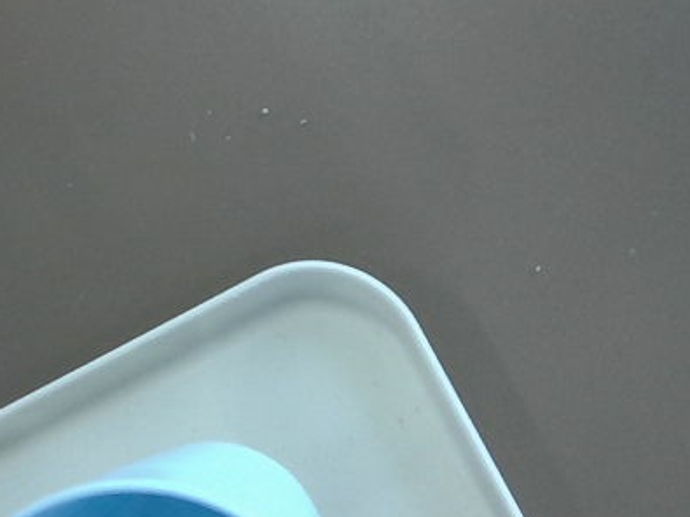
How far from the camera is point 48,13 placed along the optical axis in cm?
26.2

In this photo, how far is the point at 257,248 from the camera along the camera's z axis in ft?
0.822

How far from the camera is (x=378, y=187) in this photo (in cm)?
25.0

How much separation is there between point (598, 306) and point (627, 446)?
0.131 feet

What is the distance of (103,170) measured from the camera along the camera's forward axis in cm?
25.6

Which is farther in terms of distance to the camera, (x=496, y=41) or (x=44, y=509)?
(x=496, y=41)

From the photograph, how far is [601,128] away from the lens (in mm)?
248

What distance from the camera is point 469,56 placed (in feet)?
0.828

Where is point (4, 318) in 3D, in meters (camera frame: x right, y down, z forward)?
(-0.110, 0.020, 0.253)

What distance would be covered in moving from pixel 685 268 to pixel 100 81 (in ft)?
0.621

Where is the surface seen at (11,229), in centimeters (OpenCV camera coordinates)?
(-10.9, -0.9, 25.6)

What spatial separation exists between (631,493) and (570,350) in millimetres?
42

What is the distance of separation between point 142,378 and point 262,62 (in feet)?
0.351

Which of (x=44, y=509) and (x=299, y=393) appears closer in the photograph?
(x=44, y=509)

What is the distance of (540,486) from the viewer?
9.43 inches

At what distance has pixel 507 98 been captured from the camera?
25.0 centimetres

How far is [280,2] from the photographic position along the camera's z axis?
258 mm

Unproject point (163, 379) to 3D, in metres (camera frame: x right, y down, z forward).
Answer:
(-0.056, 0.037, 0.246)

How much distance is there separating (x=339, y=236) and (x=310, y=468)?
70mm

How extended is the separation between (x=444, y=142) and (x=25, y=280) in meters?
0.140
